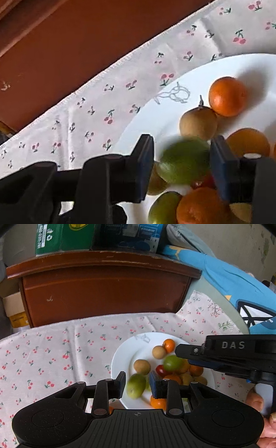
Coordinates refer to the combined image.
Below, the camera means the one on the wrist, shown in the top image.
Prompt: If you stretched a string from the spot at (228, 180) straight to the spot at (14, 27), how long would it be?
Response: 11.6 inches

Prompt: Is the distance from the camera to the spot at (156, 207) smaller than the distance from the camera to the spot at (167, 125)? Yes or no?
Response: yes

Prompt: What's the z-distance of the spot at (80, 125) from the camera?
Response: 13.8 inches

